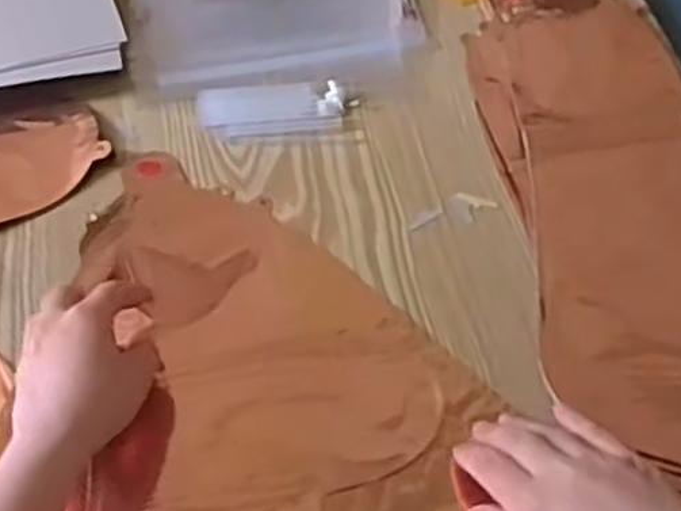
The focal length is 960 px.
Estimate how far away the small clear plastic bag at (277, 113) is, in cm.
66.1
